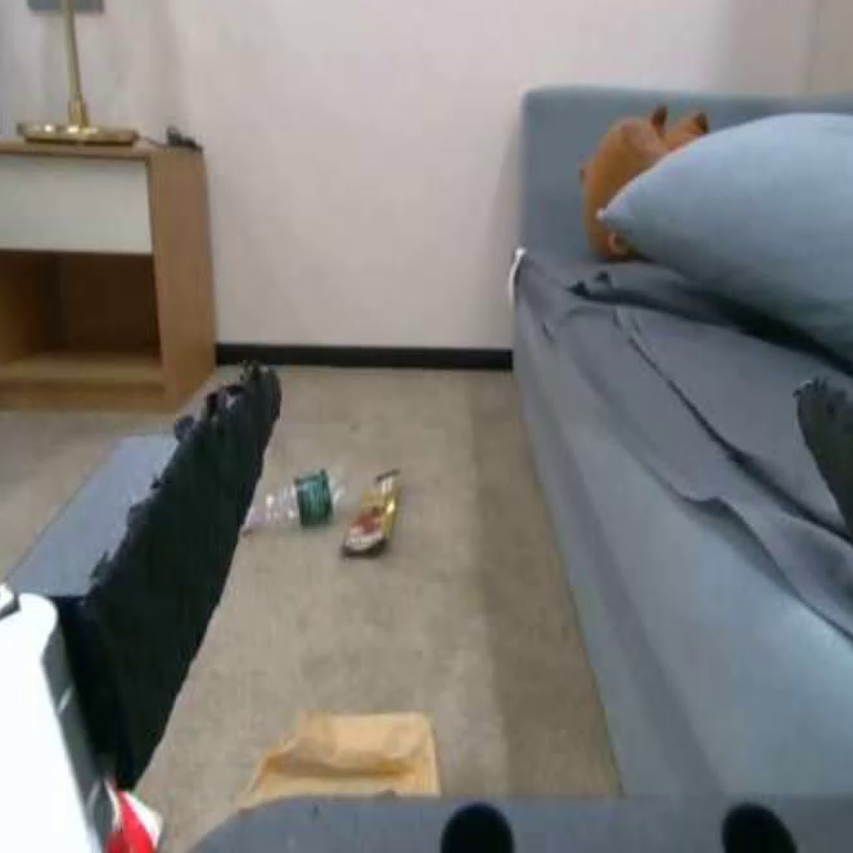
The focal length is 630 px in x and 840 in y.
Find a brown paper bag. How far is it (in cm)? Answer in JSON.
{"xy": [337, 754], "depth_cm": 58.7}
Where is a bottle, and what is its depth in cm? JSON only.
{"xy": [306, 504], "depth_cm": 103.1}
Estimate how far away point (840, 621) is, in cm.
31.4
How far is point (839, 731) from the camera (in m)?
0.289
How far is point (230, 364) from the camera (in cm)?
173.3
